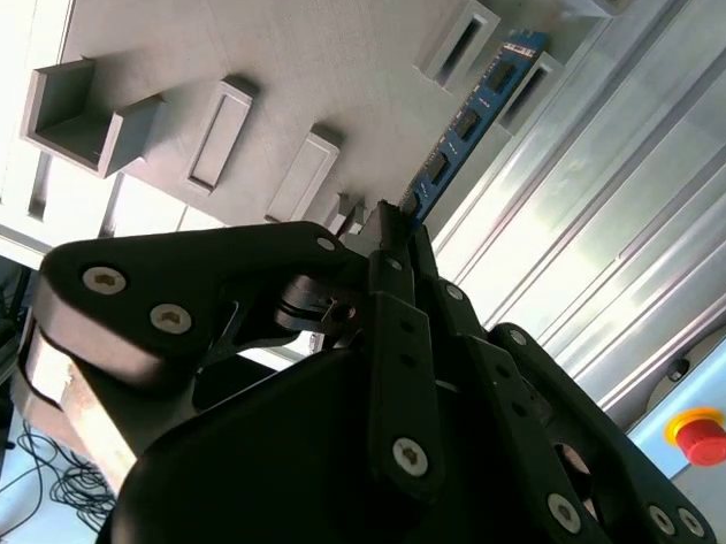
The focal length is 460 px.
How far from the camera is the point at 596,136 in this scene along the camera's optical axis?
0.236 metres

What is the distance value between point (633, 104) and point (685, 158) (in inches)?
1.80

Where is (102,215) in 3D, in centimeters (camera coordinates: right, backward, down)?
(-15.2, -26.5, -3.3)

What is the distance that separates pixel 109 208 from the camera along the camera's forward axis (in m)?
0.263

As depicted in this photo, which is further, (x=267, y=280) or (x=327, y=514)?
(x=267, y=280)

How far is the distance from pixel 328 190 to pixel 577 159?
135mm

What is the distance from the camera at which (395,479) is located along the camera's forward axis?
0.204ft

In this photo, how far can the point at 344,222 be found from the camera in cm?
23.9

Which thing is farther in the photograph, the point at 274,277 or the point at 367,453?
the point at 274,277

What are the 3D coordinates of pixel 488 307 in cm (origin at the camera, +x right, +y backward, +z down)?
(8.0, -29.3, 2.3)

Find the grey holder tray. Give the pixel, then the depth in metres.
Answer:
(284, 64), 0.215 metres

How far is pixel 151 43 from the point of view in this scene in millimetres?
210

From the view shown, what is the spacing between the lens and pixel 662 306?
29.1 centimetres

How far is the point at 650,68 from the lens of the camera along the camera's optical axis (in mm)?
219

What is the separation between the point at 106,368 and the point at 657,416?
33.6 cm

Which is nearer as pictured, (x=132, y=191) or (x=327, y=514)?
(x=327, y=514)

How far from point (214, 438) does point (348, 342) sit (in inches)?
1.69

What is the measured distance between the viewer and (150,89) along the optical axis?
221 millimetres
